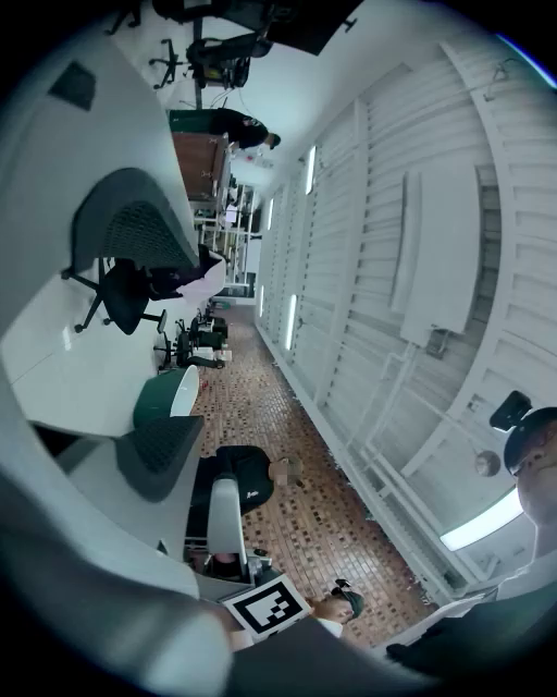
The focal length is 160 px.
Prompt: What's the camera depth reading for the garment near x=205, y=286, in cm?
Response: The camera sees the garment near x=205, y=286 at a depth of 134 cm.

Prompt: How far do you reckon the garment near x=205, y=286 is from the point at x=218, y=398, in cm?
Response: The garment near x=205, y=286 and the point at x=218, y=398 sit about 210 cm from each other.

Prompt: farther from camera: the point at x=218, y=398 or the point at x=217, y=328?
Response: Of the point at x=218, y=398 and the point at x=217, y=328, the one with the larger depth is the point at x=217, y=328.

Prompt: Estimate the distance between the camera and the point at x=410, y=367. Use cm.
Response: From the lens, the point at x=410, y=367 is about 130 cm away.

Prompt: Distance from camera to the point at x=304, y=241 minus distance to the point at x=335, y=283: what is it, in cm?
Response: Along the optical axis, the point at x=304, y=241 is offset behind the point at x=335, y=283 by 74 cm.

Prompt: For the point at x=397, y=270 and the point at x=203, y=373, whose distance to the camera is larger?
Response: When the point at x=397, y=270 and the point at x=203, y=373 are compared by camera distance, the farther is the point at x=203, y=373.

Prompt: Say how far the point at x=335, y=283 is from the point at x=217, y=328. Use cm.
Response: The segment joining the point at x=335, y=283 and the point at x=217, y=328 has a length of 386 cm.

